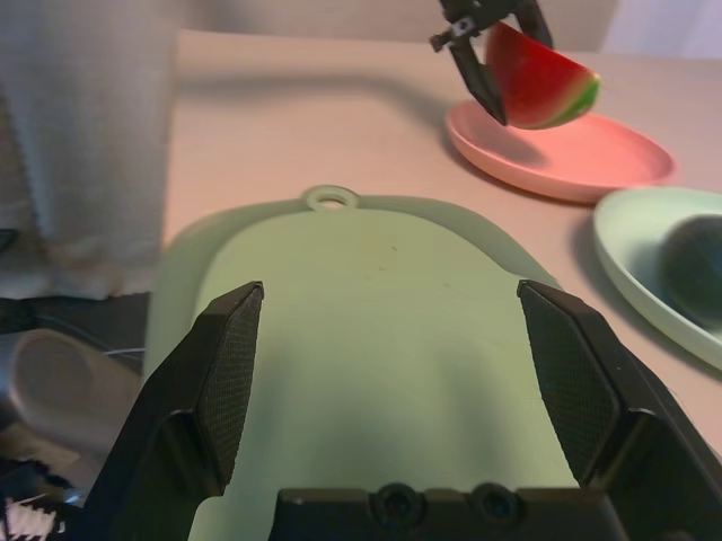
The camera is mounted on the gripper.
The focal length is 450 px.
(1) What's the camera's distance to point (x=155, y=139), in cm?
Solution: Around 102.8 cm.
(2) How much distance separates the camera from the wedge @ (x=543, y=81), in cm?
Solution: The wedge @ (x=543, y=81) sits about 32.3 cm away.
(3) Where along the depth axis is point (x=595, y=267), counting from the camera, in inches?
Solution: It's roughly 10.5 in from the lens.
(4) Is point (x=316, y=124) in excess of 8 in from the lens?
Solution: yes
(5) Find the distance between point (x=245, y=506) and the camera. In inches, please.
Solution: 5.7 in from the camera.
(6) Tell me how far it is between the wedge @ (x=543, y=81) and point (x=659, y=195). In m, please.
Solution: That's roughly 0.115 m.
